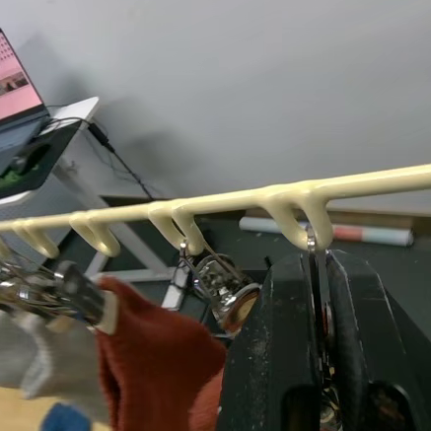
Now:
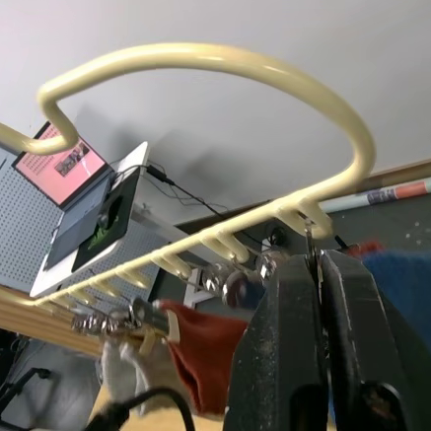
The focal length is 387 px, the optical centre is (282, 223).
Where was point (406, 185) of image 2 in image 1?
[345, 228]
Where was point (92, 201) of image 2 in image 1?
[11, 139]
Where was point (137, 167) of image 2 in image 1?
[78, 120]
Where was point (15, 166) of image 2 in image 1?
out of view
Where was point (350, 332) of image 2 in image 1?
on the gripper
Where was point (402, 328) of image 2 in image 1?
on the gripper
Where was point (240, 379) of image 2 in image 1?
on the gripper
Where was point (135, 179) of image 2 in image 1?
[72, 131]
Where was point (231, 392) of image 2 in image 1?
on the gripper
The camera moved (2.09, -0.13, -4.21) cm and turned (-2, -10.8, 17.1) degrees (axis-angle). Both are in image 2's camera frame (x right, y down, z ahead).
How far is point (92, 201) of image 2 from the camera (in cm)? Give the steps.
Same point in image 1: (11, 139)
Lens distortion: too large to triangulate
Depth ≈ 113.9 cm
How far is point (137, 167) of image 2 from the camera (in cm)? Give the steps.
Same point in image 1: (78, 120)
Lens distortion: small
Corrected for the turn = (78, 120) rotated by (2, 10.8, -17.1) degrees = (141, 164)
Parallax in x = 141 - 137 = 4 px, too small to triangulate
Depth ≈ 105.6 cm
